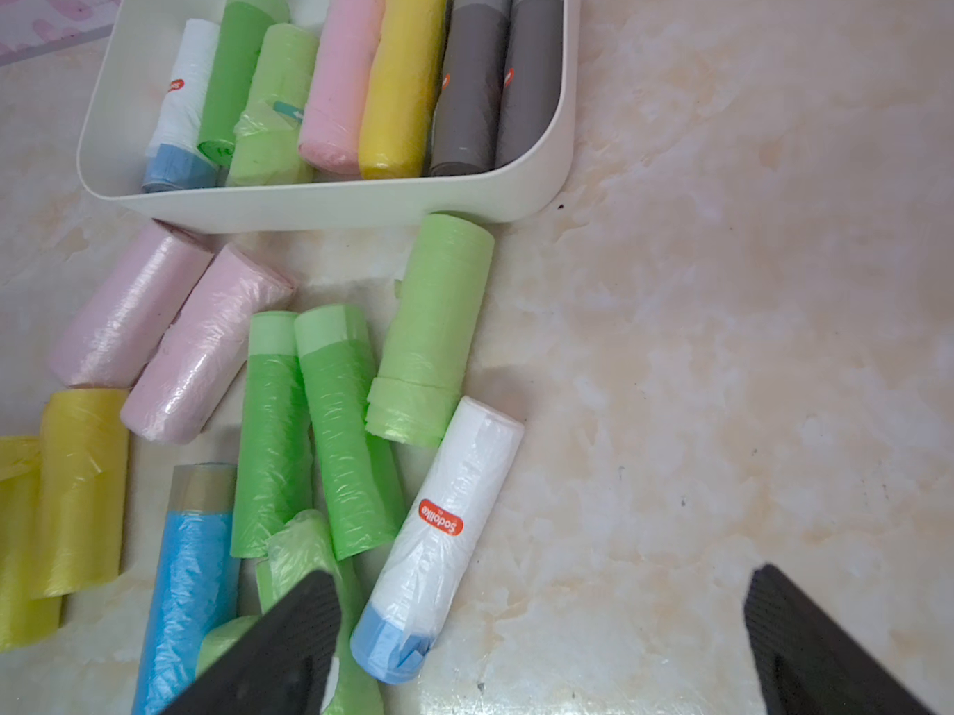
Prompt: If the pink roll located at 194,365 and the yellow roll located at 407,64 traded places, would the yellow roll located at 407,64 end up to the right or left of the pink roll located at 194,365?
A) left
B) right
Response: A

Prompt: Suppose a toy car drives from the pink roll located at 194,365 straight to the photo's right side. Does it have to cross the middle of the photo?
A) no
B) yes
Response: B

